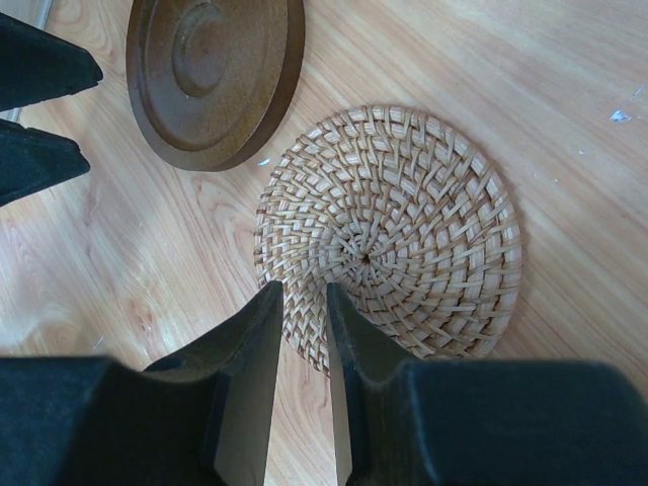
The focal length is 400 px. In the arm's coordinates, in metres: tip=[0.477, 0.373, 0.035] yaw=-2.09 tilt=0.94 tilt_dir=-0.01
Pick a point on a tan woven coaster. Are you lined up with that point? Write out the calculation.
Tan woven coaster: at (383, 205)
Spot straight below the gripper: (320, 287)
Error right in the image ≈ 0.027 m
Error up in the image ≈ 0.033 m
Image right, in the arm's axes = (cos(yaw), sin(yaw)) = (cos(-2.09), sin(-2.09)) = (-0.496, -0.868)
Image up, in the arm's axes = (-sin(yaw), cos(yaw)) = (0.868, -0.496)
Move = error right × image right + error up × image up = 0.027 × (-0.496, -0.868) + 0.033 × (0.868, -0.496) = (0.015, -0.040) m
New position = tip + move = (0.477, 0.373) + (0.015, -0.040) = (0.492, 0.333) m
Length of the move = √(0.015² + (-0.040)²) = 0.043 m
Lined up (within 0.02 m)? 0.043 ≥ 0.02, so no
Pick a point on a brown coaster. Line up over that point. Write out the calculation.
Brown coaster: at (213, 66)
Spot straight below the gripper: (320, 287)
Error right in the image ≈ -0.057 m
Error up in the image ≈ 0.095 m
Image right, in the arm's axes = (cos(yaw), sin(yaw)) = (cos(-2.09), sin(-2.09)) = (-0.496, -0.868)
Image up, in the arm's axes = (-sin(yaw), cos(yaw)) = (0.868, -0.496)
Move = error right × image right + error up × image up = -0.057 × (-0.496, -0.868) + 0.095 × (0.868, -0.496) = (0.111, 0.002) m
New position = tip + move = (0.477, 0.373) + (0.111, 0.002) = (0.588, 0.375) m
Length of the move = √(0.111² + 0.002²) = 0.111 m
Lined up before the move (within 0.02 m)? 0.111 ≥ 0.02, so no
